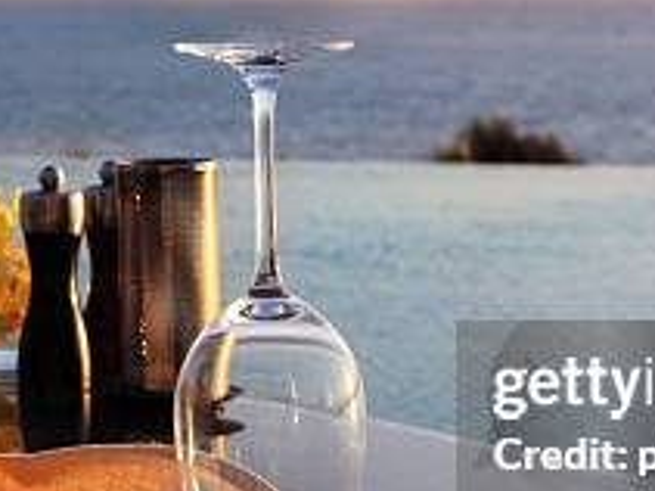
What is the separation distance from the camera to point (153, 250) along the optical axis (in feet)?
5.41

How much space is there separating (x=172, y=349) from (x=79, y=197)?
0.49ft

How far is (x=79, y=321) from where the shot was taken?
167cm

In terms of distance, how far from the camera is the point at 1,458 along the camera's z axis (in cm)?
120

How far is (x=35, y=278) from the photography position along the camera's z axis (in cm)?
164

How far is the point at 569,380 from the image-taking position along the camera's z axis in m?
4.05

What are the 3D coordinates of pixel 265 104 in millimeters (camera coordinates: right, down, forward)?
(-34, -78, 1094)

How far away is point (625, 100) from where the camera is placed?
19.1m

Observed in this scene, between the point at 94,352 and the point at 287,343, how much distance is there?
630mm

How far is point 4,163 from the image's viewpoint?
23.2 ft

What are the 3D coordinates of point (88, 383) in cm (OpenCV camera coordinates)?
(-20, 12, 167)

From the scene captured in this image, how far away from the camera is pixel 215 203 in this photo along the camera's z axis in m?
1.69

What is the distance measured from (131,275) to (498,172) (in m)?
5.10

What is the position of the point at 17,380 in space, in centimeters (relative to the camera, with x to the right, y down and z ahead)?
(-27, 12, 173)

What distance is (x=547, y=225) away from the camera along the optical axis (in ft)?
18.5
